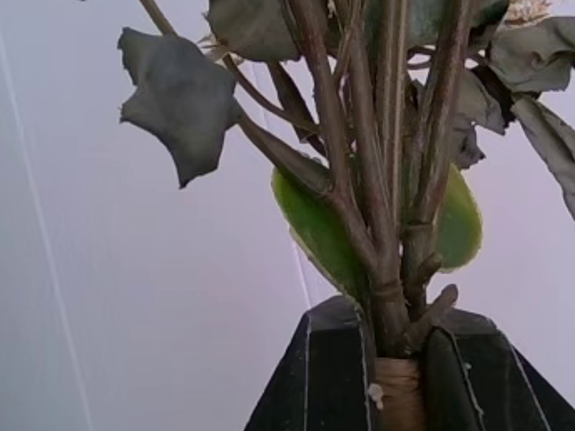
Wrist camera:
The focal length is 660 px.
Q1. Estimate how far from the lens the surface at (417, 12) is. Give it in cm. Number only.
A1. 10.5

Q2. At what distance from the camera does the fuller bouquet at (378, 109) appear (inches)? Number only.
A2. 4.0

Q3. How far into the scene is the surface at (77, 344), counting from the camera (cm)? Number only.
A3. 88.1

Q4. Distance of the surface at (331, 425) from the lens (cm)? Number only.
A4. 6.6

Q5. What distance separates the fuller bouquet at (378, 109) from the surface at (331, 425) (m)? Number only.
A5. 0.052

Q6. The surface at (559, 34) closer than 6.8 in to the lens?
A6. Yep.

